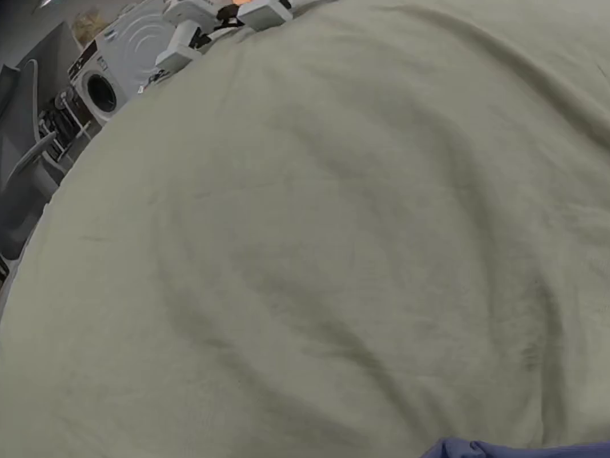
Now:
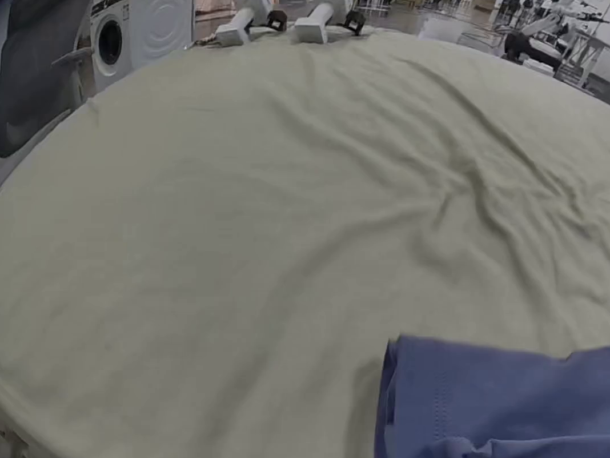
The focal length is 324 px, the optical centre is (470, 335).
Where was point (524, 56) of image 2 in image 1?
out of view
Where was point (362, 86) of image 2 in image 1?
[303, 87]
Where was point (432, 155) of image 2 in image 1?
[436, 300]
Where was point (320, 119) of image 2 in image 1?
[200, 231]
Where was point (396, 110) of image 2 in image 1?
[353, 129]
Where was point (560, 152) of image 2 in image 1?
out of view
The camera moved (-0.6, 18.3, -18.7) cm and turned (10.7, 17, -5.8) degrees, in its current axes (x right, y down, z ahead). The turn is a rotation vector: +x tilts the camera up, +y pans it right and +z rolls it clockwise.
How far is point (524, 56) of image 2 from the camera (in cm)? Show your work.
Same point in image 1: out of view, so can't triangulate
Depth by eye ≈ 271.0 cm
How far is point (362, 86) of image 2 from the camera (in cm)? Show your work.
Same point in image 1: (303, 87)
Lens distortion: too large to triangulate
Depth by eye ≈ 35.1 cm
